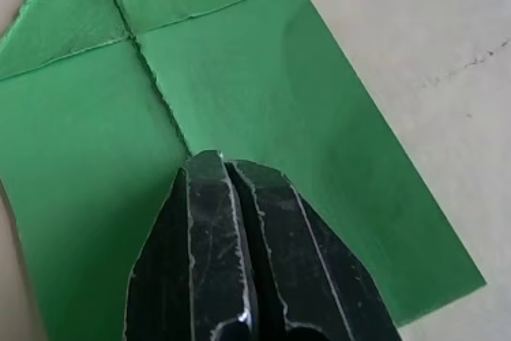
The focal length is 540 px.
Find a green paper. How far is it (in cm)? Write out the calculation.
Location: (195, 51)
Opposite edges: (17, 233), (332, 37)
Span in pixels = sqrt((332 - 17)^2 + (233 - 37)^2) = 371 px
Real span ≈ 7.8 cm
Depth = focal length * real span / span in pixels = 540 * 7.8 / 371 = 11.4 cm
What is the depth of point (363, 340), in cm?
5.7
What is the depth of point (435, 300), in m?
0.095
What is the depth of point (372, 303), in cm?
6.2
